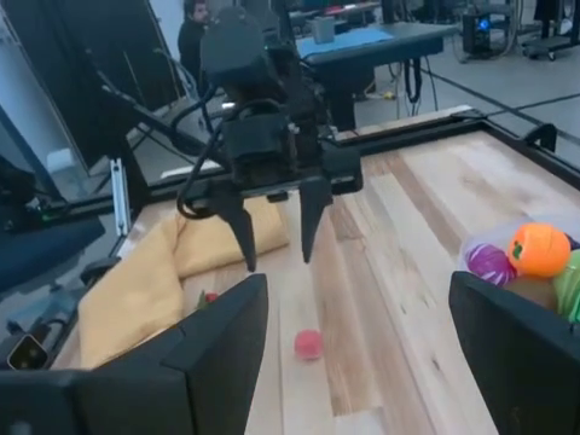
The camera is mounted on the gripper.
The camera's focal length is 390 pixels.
- range to the table seen at column 277, row 261: 559 millimeters
- the table seen at column 277, row 261 ↔ the spot at pixel column 140, row 70 distance: 5000 millimeters
- the spot at pixel column 34, row 164 distance from viewpoint: 1812 millimeters
